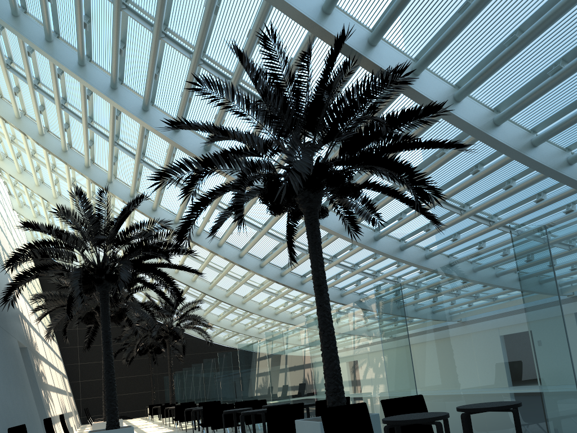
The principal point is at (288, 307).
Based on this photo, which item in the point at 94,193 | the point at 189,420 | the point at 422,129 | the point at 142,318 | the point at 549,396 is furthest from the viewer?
the point at 142,318

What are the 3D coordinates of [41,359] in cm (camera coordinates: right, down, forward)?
(-940, 196, 1873)

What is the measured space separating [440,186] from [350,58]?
481cm

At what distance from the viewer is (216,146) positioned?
1411 centimetres

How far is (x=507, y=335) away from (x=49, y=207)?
27.0 m

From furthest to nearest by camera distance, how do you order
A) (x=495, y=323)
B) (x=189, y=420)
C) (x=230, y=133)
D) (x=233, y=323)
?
(x=233, y=323) → (x=189, y=420) → (x=230, y=133) → (x=495, y=323)

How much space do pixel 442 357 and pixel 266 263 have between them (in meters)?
13.3

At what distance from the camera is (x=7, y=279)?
15186 millimetres

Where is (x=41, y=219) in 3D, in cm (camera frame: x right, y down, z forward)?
(-1463, -524, 2915)

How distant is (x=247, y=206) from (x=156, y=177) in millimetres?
8641

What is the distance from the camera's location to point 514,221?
44.0 feet

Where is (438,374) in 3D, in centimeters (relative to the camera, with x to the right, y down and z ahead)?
(221, 98, 725)

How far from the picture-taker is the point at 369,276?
1871cm

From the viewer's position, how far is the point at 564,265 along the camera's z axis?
17.1 feet

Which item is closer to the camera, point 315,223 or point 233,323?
point 315,223

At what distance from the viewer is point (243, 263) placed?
20.1 meters

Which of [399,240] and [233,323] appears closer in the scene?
[399,240]

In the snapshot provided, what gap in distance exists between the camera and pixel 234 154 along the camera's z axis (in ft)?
26.0

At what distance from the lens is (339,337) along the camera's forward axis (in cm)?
1015

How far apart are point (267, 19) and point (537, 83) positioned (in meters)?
5.18

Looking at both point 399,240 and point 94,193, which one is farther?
point 94,193

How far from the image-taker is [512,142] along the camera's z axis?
31.3ft

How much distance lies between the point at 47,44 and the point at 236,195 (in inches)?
386
